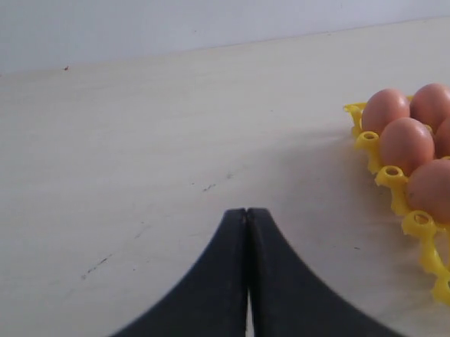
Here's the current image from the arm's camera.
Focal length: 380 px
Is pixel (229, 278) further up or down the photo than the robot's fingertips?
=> down
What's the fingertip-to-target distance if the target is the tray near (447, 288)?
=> 176 millimeters
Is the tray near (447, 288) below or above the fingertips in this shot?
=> below
